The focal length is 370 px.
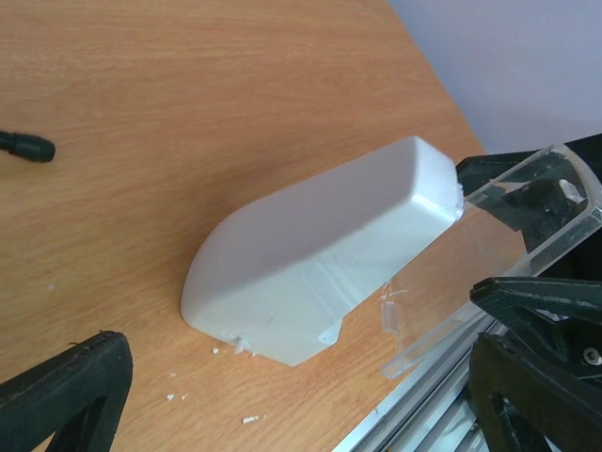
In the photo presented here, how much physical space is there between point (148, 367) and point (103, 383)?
0.187 meters

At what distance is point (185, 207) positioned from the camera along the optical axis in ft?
1.018

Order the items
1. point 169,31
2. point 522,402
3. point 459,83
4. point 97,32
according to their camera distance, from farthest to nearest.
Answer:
point 459,83 → point 169,31 → point 97,32 → point 522,402

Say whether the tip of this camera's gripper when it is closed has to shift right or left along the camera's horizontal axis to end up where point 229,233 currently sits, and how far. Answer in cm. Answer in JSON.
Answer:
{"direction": "left", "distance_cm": 4.6}

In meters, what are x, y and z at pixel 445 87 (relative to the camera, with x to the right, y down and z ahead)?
(0.272, -0.251, 0.675)

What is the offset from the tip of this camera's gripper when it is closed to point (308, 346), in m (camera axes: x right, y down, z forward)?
(0.006, 0.051, 0.160)

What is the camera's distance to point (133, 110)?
32.2 cm

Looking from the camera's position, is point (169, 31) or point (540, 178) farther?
point (169, 31)

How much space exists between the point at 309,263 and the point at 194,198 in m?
0.170

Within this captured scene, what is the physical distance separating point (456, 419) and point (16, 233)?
409 mm

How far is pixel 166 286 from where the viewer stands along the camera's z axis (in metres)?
0.276

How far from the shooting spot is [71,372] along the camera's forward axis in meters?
0.072

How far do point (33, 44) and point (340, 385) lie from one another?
383 millimetres

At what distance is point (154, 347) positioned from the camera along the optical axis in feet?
0.838

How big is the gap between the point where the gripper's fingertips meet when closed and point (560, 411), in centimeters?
5.5

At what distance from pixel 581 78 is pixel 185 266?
2.019 feet

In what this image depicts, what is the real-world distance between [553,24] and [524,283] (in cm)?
59.6

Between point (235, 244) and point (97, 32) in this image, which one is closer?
point (235, 244)

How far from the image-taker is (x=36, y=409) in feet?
0.205

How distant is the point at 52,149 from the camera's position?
0.860ft

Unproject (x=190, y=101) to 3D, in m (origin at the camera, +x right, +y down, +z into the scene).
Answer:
(-0.105, -0.119, 0.357)

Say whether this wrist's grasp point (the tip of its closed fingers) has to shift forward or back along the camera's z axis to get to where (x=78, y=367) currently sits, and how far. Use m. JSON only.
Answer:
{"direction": "back", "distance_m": 0.021}

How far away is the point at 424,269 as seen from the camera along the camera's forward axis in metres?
0.195

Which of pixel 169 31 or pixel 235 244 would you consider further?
pixel 169 31

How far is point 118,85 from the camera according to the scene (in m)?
0.325

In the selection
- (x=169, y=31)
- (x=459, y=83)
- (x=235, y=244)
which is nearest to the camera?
(x=235, y=244)

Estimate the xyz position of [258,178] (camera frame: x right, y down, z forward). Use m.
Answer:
(-0.039, -0.044, 0.361)
